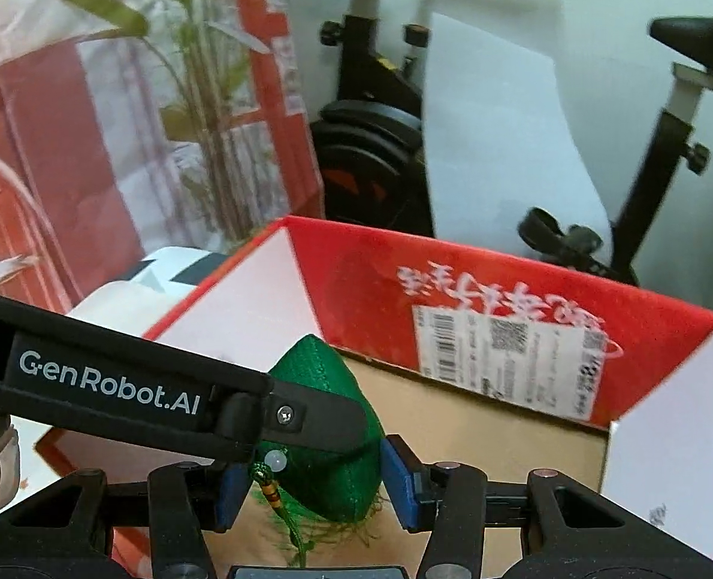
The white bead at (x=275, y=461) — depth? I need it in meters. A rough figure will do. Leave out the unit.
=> 0.14
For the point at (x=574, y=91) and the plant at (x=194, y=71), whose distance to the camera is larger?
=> point at (x=574, y=91)
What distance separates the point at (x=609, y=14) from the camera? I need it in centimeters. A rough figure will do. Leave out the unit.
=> 69
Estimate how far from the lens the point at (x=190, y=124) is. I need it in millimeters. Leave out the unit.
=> 572
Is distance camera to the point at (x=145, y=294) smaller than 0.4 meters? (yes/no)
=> no
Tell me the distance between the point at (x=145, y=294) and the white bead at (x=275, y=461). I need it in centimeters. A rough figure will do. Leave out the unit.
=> 41
